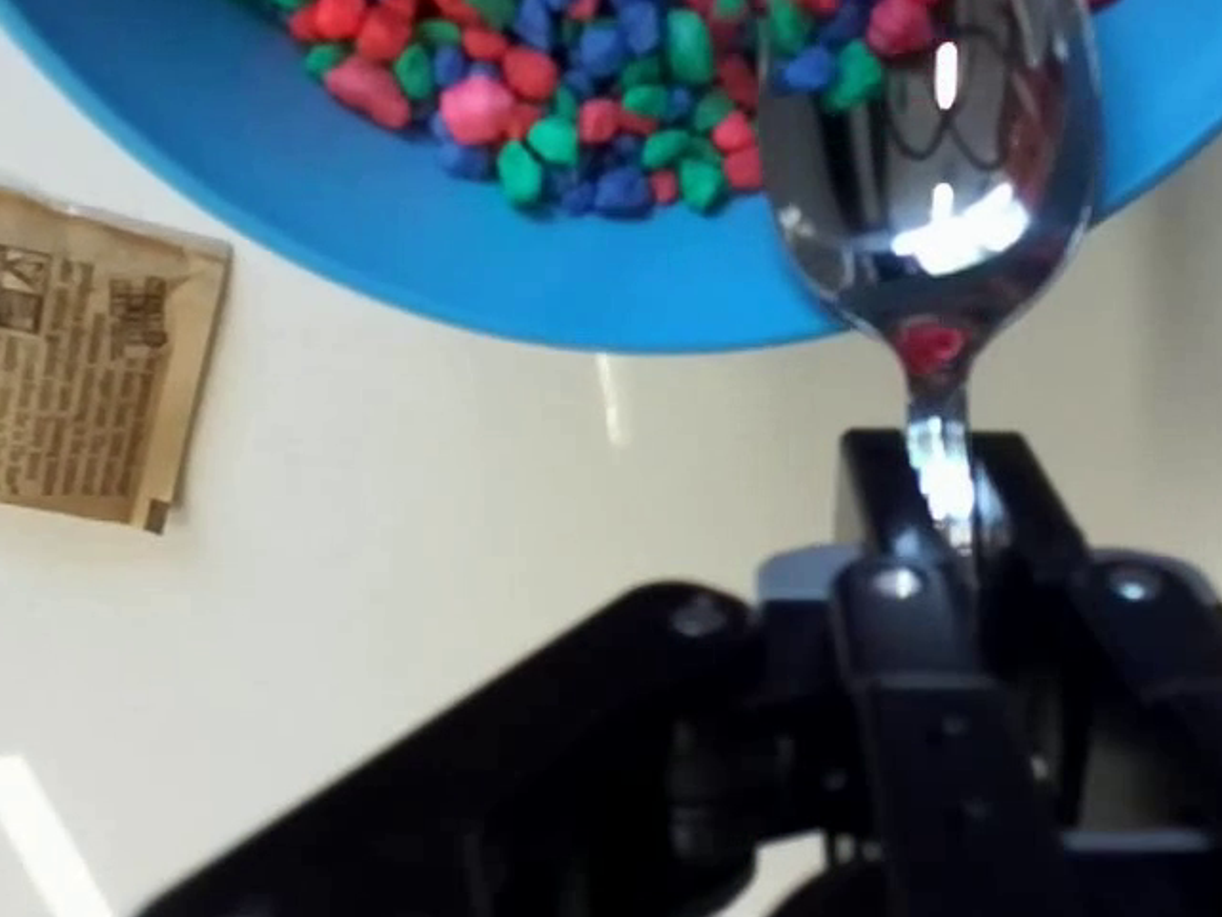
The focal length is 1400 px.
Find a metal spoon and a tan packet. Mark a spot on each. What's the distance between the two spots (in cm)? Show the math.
Metal spoon: pixel (935, 185), depth ≈ 16.6 cm
Tan packet: pixel (44, 305), depth ≈ 22.5 cm
Difference across the image ≈ 13.3 cm
Depth difference = 22.5 - 16.6 = 5.9 cm
Total distance = sqrt(difference across the image^2 + depth difference^2) = sqrt(13.3^2 + 5.9^2) = 14.5 cm
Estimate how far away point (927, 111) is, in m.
0.17
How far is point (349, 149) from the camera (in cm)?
17.1
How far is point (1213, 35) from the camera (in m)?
0.18
